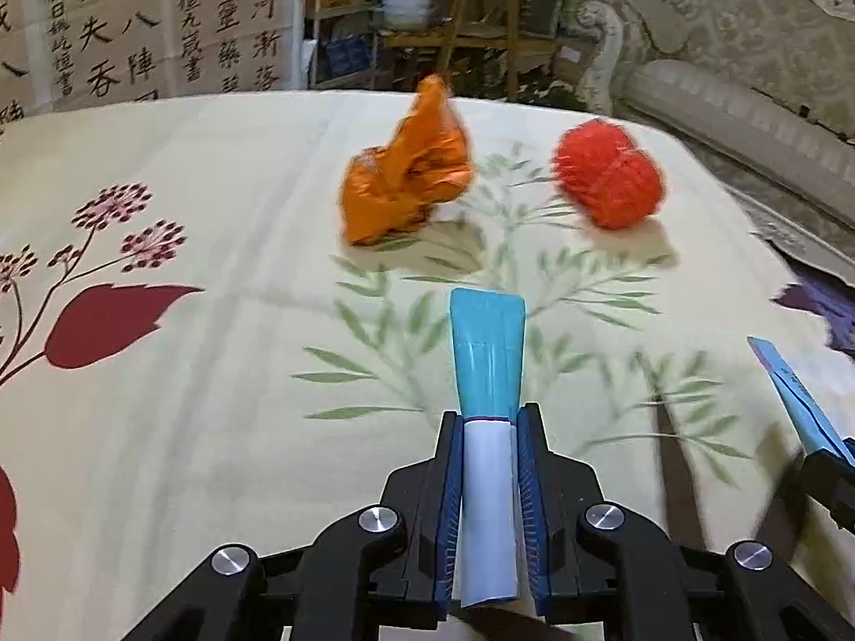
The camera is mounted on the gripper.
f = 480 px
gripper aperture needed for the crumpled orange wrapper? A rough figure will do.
From the image, the width of the crumpled orange wrapper is estimated at 4 cm.

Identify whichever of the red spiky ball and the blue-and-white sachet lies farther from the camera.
In this photo, of the red spiky ball and the blue-and-white sachet, the more distant one is the red spiky ball.

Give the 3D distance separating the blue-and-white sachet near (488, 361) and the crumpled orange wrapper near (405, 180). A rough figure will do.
distance from the blue-and-white sachet to the crumpled orange wrapper is roughly 14 cm

